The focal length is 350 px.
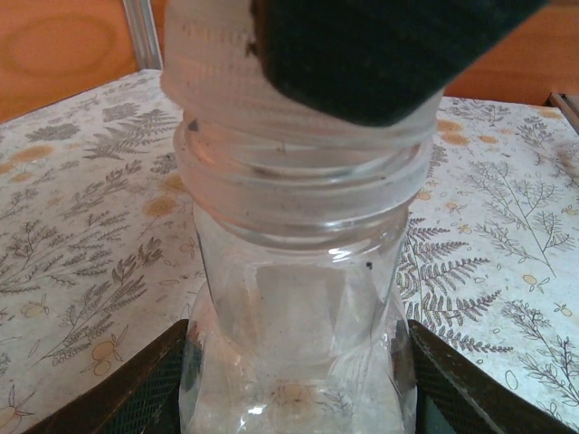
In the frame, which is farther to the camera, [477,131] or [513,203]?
[477,131]

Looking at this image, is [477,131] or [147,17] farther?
[147,17]

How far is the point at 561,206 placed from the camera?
0.977ft

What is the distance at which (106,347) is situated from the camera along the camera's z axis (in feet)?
0.633

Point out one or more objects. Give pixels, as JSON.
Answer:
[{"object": "clear bottle", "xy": [298, 299]}]

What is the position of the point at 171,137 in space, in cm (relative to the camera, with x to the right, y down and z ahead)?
(-14.1, -9.3, 41.8)

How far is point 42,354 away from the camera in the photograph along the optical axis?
0.189 metres

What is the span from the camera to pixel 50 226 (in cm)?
28.2

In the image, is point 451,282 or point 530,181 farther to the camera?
point 530,181

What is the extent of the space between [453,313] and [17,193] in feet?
1.235

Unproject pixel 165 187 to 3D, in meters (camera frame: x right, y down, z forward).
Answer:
(-0.116, -0.027, 0.329)

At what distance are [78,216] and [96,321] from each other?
123 millimetres

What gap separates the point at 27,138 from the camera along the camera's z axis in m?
0.422

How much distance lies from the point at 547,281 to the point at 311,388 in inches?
9.21

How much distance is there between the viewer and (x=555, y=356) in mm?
186

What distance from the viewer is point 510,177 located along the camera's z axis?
0.338 metres

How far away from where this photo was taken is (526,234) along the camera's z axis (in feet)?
0.880

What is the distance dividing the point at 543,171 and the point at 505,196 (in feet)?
0.250
